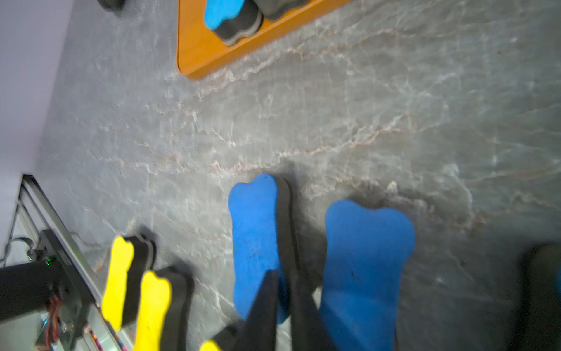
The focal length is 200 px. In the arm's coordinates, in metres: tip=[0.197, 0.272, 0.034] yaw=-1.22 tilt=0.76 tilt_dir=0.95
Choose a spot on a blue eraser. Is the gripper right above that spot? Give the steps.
Blue eraser: pixel (255, 237)
Where the gripper would land: (282, 283)
Offset right in the image ~ -0.016 m
Offset up in the image ~ 0.018 m
Image right, in the arm's axes = (cos(yaw), sin(yaw)) = (cos(-1.22), sin(-1.22)) = (0.344, -0.939)
Image up, in the arm's axes = (-sin(yaw), cos(yaw)) = (0.939, 0.344)
Move = offset right * image right + offset up * image up = -0.016 * (0.344, -0.939) + 0.018 * (0.939, 0.344) = (0.011, 0.021) m
New position = tip + move = (0.197, 0.272) + (0.011, 0.021) = (0.208, 0.293) m
Distance to move = sqrt(0.011**2 + 0.021**2) = 0.024 m
Lined up (within 0.02 m)? 0.024 >= 0.02, so no
